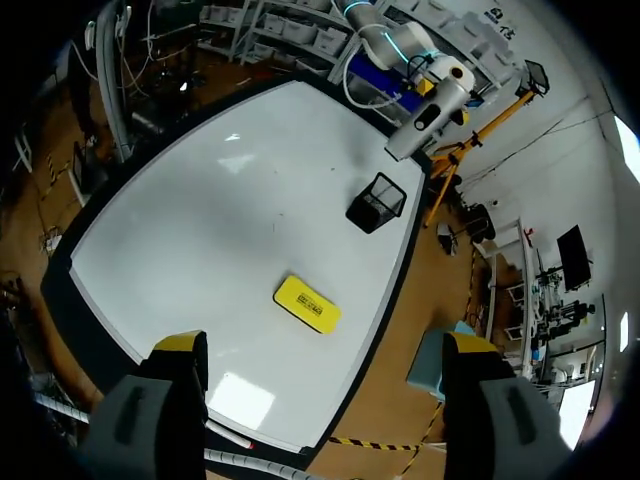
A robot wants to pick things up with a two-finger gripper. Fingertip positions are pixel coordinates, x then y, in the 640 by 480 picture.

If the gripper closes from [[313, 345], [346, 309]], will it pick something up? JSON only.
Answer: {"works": false, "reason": "slips"}

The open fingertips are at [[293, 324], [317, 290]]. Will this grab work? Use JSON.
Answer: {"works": true}

